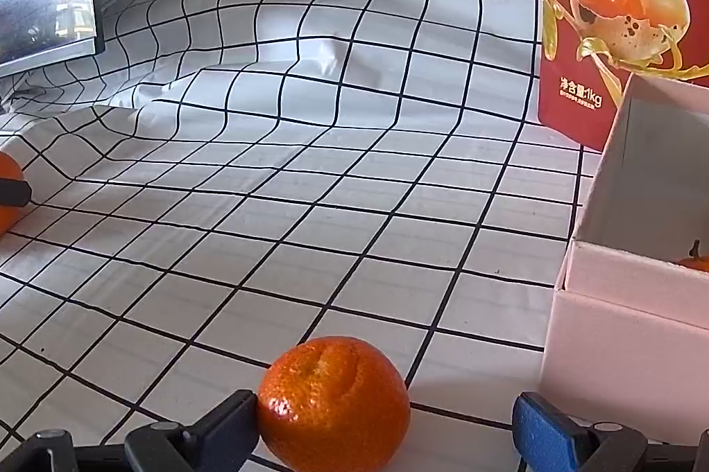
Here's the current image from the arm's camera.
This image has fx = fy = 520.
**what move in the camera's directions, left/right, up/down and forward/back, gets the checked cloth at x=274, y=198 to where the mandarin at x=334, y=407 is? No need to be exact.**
53 millimetres to the right, 79 millimetres down and 183 millimetres back.

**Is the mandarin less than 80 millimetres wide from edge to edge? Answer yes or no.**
Yes.

